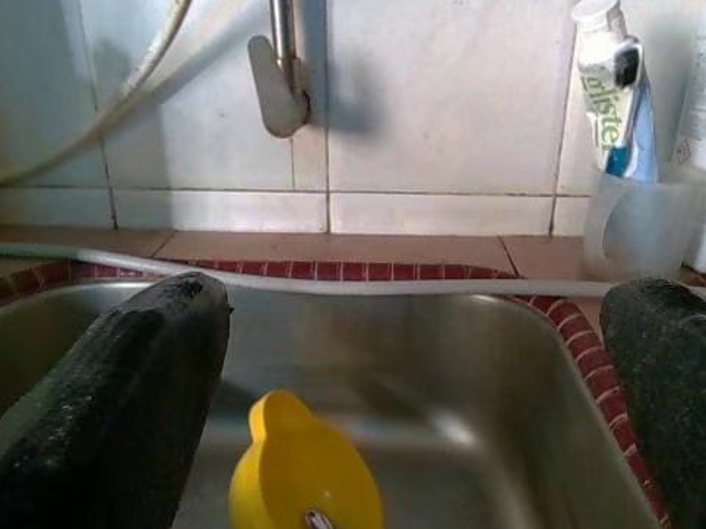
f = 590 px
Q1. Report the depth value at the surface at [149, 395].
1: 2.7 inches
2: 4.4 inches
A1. 1: 2.7 inches

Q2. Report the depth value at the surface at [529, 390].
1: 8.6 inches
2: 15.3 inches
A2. 2: 15.3 inches

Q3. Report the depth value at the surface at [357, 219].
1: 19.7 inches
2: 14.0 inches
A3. 1: 19.7 inches

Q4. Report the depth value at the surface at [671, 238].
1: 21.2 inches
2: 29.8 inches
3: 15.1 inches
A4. 3: 15.1 inches

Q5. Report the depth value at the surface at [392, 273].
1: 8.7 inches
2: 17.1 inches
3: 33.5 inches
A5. 2: 17.1 inches

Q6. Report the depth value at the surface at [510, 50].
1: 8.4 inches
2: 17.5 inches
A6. 2: 17.5 inches

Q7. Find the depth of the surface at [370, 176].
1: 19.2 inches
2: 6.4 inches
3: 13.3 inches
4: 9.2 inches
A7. 1: 19.2 inches

